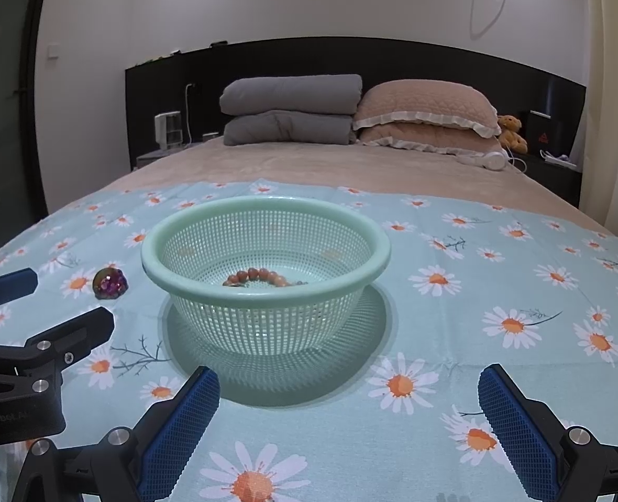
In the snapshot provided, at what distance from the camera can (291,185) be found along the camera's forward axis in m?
0.668

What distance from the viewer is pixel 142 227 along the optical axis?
0.487 m

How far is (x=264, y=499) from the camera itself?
0.136 metres

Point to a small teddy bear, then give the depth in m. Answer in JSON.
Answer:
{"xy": [511, 131], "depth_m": 1.403}

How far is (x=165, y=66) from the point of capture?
5.695ft

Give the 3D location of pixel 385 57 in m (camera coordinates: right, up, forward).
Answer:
(0.377, 1.057, 1.487)

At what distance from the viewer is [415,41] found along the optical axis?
4.646 feet

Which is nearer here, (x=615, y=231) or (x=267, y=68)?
(x=615, y=231)

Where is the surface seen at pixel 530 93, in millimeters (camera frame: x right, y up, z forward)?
(1222, 943, 1361)

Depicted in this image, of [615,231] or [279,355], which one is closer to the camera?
[279,355]

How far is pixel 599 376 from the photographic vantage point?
0.178 metres

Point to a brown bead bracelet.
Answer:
(256, 276)

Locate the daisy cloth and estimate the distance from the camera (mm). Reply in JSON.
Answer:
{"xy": [555, 296], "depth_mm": 289}

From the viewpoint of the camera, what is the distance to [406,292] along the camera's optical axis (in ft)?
1.028

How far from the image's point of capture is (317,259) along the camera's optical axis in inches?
13.99

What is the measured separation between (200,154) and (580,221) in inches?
50.85

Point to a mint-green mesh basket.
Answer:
[376,255]

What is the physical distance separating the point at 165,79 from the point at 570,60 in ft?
8.366

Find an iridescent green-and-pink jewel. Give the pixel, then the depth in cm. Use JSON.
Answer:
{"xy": [110, 283], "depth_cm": 31.4}

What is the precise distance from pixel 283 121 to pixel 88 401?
1342 mm

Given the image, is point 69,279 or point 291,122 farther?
point 291,122

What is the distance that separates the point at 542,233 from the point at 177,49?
7.288 feet
